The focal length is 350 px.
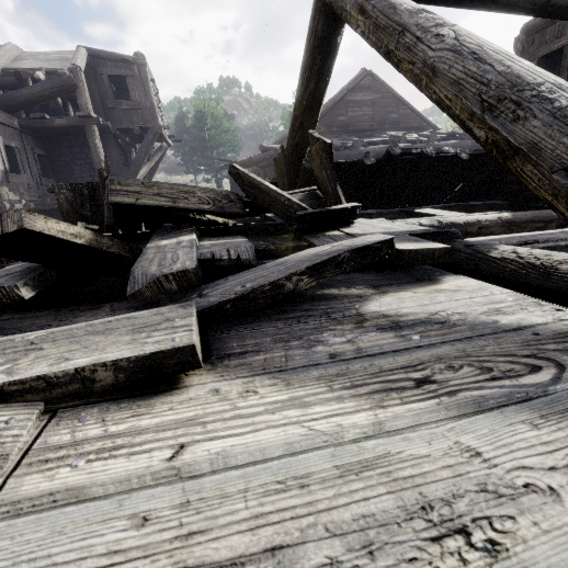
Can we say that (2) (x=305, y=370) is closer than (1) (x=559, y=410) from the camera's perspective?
No

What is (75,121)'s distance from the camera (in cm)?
1376

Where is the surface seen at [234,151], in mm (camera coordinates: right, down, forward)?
(-4635, -12525, 33829)

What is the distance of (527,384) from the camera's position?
100 cm

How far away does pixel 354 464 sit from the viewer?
2.51 feet

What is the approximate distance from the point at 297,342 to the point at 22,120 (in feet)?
54.2

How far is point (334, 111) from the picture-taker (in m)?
17.9

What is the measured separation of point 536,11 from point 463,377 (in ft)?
19.4

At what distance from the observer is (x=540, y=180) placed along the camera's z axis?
155 cm

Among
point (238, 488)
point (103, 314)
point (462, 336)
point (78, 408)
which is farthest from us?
point (103, 314)

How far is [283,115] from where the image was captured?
4346cm

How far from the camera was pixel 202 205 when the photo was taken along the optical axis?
10.1 ft

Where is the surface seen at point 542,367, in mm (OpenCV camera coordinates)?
(835, 271, 1084)

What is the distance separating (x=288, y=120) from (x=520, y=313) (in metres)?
46.5

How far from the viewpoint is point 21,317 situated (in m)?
2.05

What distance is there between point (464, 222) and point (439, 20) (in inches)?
115

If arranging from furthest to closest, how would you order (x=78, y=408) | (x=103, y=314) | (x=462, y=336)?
(x=103, y=314) > (x=462, y=336) > (x=78, y=408)

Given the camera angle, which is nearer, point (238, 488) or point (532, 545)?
point (532, 545)

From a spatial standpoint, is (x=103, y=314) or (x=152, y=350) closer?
(x=152, y=350)

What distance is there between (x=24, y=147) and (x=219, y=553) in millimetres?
17038

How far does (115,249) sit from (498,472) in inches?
90.2

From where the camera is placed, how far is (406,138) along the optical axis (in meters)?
16.4

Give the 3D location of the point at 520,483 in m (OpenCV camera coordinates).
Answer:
(0.48, 0.40, 0.67)
